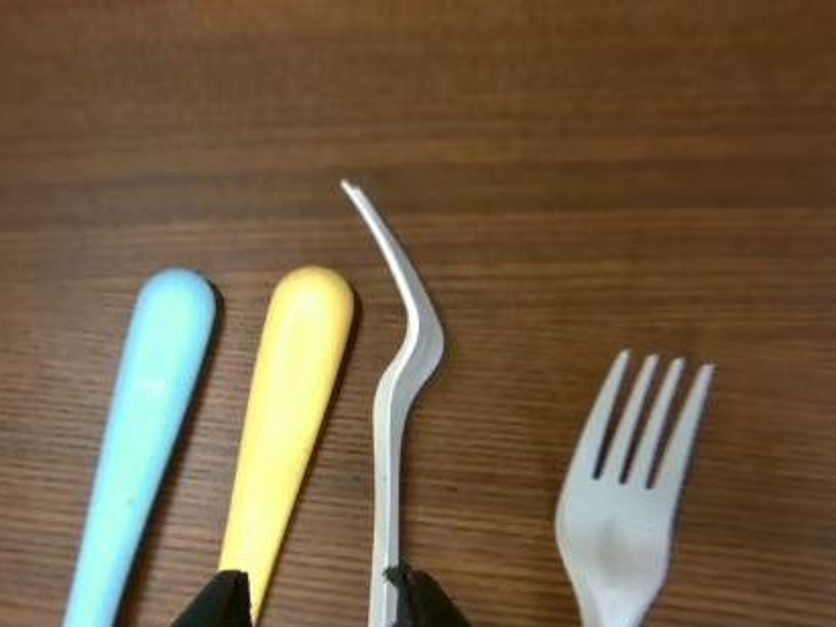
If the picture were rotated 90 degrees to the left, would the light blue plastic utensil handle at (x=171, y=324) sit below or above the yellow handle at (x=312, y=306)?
below

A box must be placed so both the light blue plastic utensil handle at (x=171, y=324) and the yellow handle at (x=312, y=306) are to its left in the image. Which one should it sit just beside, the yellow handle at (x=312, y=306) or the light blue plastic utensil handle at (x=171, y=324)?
the yellow handle

